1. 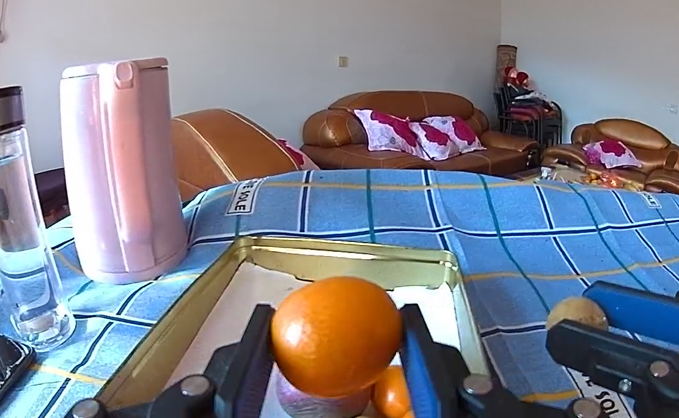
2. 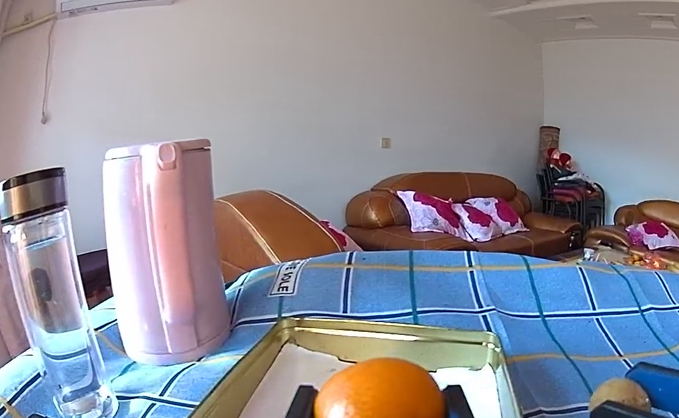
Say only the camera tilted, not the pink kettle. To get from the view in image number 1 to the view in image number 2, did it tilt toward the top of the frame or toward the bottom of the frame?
Toward the top of the frame

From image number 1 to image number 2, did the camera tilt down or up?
Up

